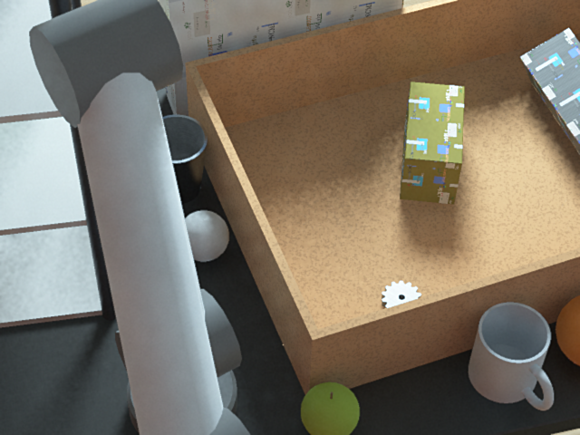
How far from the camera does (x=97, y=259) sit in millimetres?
1298

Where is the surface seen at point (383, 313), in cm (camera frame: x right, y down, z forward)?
(9.3, 9.4, 125.6)

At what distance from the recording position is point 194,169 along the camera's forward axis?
143.9 centimetres

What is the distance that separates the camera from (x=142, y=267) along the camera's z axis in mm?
955

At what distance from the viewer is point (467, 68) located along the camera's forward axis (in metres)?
1.630

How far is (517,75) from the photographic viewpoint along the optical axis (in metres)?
1.624

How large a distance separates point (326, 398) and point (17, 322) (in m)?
0.354

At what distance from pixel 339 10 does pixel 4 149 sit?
436 millimetres

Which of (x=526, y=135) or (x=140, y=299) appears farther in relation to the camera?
(x=526, y=135)

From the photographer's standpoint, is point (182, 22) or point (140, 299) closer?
point (140, 299)

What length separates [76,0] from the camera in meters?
1.355

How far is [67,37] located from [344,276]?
0.549 metres

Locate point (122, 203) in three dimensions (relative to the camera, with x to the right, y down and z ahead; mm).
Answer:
(-127, -11, 965)

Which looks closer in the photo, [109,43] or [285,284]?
[109,43]

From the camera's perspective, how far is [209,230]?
1.398 meters

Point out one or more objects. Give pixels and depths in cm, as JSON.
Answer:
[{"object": "mug", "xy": [512, 342], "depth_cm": 136.6}]

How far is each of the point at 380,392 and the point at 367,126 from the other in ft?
1.225

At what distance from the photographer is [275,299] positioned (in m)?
1.345
